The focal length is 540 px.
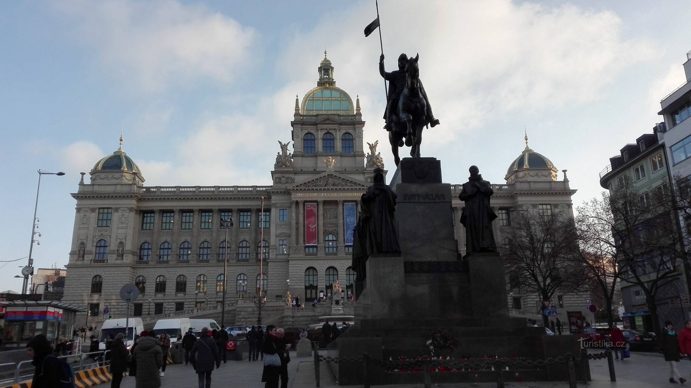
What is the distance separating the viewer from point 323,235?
72625 mm

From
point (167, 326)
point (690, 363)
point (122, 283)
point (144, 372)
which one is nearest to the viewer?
point (144, 372)

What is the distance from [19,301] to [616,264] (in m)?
42.4

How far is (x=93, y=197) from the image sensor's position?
73.8m

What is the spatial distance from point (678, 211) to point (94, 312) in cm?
6583

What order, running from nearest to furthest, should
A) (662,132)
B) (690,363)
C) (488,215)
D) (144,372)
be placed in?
(144,372) → (488,215) → (690,363) → (662,132)

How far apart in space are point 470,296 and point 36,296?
43.5 meters

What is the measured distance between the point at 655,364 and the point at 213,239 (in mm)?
63863

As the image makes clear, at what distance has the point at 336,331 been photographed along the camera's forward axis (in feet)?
95.7

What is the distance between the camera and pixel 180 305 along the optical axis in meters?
72.1

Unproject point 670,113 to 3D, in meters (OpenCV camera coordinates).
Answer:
(26.31, -6.55, 43.81)

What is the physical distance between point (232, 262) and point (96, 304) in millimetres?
17989

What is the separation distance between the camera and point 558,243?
43.3 meters

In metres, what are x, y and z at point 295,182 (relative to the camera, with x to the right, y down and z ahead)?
(-6.75, -1.48, 72.81)

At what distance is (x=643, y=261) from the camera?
34.3 m

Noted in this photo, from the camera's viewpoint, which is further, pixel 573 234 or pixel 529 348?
pixel 573 234

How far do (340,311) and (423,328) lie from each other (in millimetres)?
44692

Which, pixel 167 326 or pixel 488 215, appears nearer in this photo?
pixel 488 215

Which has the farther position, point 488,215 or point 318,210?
point 318,210

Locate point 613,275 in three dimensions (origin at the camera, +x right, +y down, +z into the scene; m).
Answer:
(17.58, 5.34, 35.53)

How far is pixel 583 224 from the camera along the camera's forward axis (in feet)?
123

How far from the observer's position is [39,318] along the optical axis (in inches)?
1161

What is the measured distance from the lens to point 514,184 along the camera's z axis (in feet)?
255
